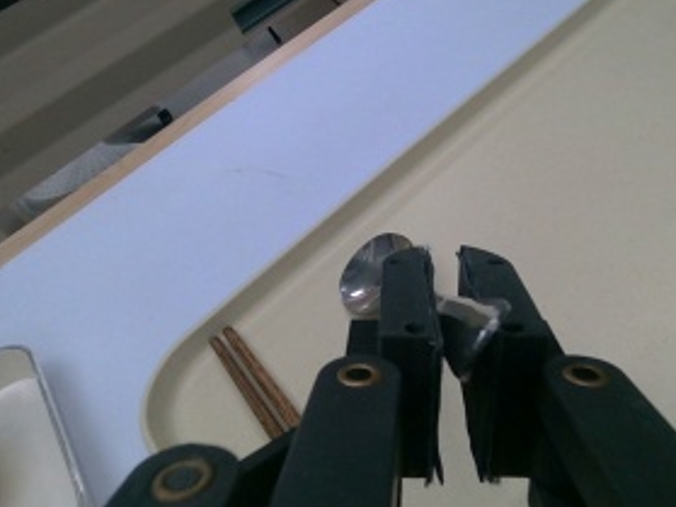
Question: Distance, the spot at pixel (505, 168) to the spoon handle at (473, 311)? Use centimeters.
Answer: 17.2 cm

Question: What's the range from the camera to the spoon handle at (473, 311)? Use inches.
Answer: 3.2 in

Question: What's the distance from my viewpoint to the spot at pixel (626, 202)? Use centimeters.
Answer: 19.6 cm

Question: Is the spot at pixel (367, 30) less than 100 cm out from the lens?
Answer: yep

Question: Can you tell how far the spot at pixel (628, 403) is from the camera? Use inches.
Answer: 2.3 in

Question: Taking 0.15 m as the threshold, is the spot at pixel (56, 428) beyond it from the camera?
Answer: yep

